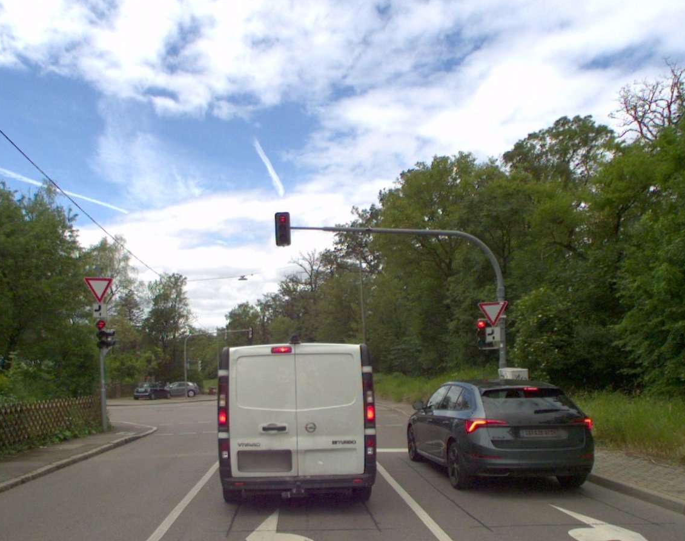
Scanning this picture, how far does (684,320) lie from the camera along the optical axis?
48.3 ft

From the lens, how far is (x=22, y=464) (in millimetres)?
9613

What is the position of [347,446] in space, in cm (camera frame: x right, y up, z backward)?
(4, -198, -648)

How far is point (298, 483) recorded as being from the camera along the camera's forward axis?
243 inches

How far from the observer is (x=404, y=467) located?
367 inches

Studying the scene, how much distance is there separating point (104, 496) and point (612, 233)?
21647 millimetres

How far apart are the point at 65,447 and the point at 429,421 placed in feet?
27.2

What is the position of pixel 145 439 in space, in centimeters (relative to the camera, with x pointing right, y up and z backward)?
(-539, -450, -1500)

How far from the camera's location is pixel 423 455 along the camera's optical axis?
10225 mm

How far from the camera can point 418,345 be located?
39.1 metres

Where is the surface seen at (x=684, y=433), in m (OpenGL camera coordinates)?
(5.15, -2.49, -9.19)

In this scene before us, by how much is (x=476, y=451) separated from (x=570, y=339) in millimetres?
15280

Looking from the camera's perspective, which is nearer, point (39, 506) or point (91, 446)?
point (39, 506)

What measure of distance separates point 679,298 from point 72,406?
1617cm

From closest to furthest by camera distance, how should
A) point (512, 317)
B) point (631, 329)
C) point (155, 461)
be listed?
point (155, 461)
point (631, 329)
point (512, 317)

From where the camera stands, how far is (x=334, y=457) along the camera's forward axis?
6446 millimetres

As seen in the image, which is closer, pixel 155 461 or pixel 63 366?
pixel 155 461

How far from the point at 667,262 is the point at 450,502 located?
42.0 feet

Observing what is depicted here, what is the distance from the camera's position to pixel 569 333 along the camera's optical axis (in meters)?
21.8

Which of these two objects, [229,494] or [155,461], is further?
[155,461]

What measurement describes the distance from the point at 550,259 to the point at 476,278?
3.09m

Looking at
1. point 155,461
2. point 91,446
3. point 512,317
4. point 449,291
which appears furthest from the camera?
point 449,291

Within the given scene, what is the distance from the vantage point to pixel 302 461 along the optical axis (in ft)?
20.9
